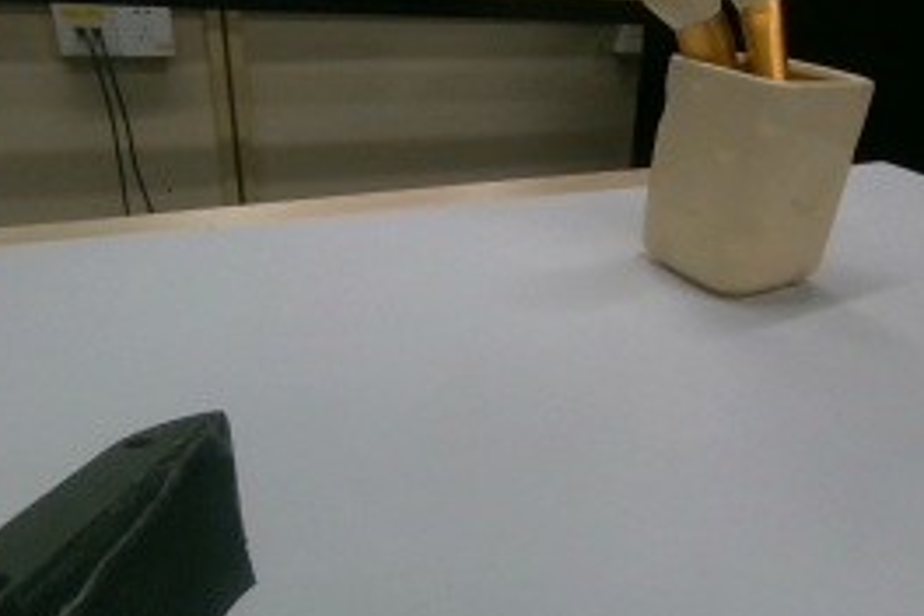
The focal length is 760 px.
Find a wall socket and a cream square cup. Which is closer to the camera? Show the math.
Wall socket: pixel (134, 29), depth ≈ 125.2 cm
Cream square cup: pixel (757, 134), depth ≈ 35.3 cm
Compare the depths: 35.3 < 125.2
Closer to the camera: cream square cup
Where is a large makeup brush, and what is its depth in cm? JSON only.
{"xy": [757, 1], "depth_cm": 35.9}
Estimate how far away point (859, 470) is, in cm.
28.1
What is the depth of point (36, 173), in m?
1.284
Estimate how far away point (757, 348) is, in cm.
35.6
